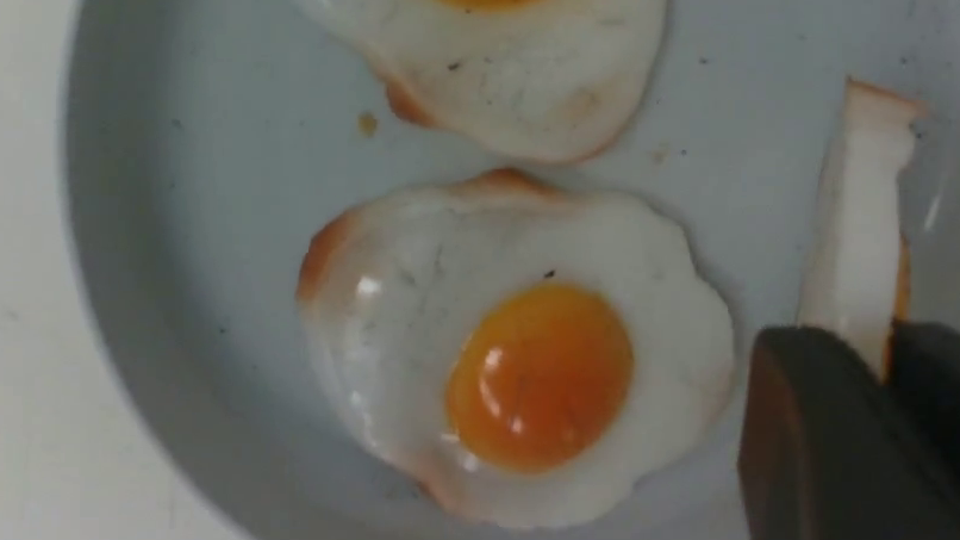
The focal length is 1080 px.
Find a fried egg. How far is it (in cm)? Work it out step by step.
Location: (517, 323)
Endpoints: (323, 390), (726, 309)
Size in pixels = √((726 - 323)² + (390 - 309)²) = 411 px
True size ≈ 8.2 cm
Distance from the camera = focal length · true size / size in pixels = 1080 · 8.2 / 411 = 21.5 cm
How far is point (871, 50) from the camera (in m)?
0.219
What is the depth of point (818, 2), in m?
0.214
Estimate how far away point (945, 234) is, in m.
0.228
